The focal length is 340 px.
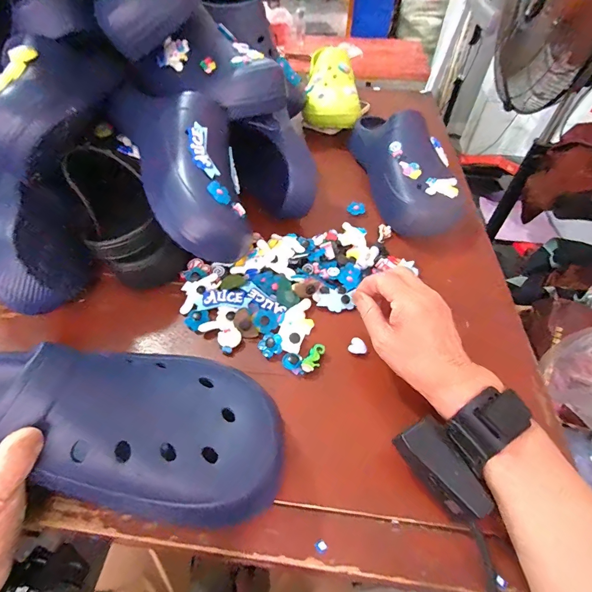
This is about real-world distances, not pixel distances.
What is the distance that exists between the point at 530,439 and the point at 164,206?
36.2 centimetres

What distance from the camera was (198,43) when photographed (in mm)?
423

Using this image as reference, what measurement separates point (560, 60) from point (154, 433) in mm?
1114

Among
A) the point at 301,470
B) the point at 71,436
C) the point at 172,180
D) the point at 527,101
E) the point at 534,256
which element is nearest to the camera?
the point at 71,436

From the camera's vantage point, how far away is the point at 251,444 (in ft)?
0.776

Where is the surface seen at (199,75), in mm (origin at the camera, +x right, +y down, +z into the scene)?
(-117, -266, 415)

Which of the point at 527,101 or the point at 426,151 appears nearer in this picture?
the point at 426,151

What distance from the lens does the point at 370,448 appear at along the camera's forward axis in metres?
0.284

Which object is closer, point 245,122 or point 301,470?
point 301,470

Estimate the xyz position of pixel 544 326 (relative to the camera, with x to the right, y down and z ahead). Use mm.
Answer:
(533, 65, 739)

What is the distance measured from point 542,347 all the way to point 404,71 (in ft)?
6.467

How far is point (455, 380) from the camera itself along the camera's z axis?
0.869ft

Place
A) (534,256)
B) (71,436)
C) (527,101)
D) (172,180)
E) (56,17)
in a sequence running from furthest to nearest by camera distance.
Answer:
(534,256) → (527,101) → (56,17) → (172,180) → (71,436)

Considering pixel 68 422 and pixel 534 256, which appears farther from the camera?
pixel 534 256

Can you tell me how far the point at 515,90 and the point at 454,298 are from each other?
814mm

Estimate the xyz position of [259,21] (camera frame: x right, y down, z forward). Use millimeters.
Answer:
(-59, -446, 560)

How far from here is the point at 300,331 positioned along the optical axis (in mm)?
356

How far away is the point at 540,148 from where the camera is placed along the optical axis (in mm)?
1013

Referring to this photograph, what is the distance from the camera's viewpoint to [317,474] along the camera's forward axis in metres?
0.272

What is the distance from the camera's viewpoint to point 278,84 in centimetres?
41.8

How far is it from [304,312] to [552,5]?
3.006ft

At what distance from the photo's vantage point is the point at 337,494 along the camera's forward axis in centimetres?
26.4

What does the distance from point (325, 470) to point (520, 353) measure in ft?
0.773
